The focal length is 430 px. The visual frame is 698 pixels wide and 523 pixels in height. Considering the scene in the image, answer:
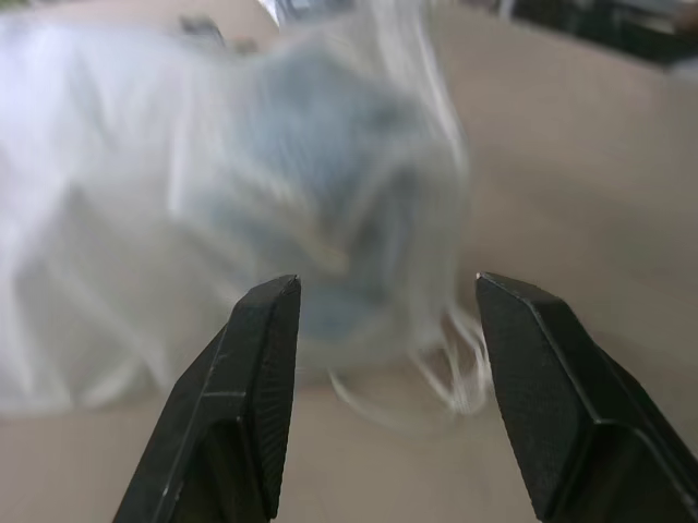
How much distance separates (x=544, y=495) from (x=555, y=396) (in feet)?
0.055

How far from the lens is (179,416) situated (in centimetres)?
6.0

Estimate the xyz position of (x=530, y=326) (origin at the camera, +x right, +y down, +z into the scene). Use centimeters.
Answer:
(3.1, 1.1, 7.4)

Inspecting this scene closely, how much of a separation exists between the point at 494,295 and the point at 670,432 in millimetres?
40

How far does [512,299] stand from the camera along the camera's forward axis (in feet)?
0.274

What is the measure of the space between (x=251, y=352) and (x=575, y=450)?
4.9cm

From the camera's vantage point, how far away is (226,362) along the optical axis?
6.6cm

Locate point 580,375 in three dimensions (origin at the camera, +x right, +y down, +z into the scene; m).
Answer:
(0.034, 0.017, 0.063)

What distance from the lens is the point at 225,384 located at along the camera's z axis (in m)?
0.064

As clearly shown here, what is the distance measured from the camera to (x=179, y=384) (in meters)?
0.066

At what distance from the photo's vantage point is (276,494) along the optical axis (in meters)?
0.071

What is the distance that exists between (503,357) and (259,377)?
0.162 ft

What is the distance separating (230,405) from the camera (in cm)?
6.1

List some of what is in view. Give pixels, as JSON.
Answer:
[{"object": "towel", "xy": [317, 207]}]

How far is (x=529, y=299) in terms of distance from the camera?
0.078 m
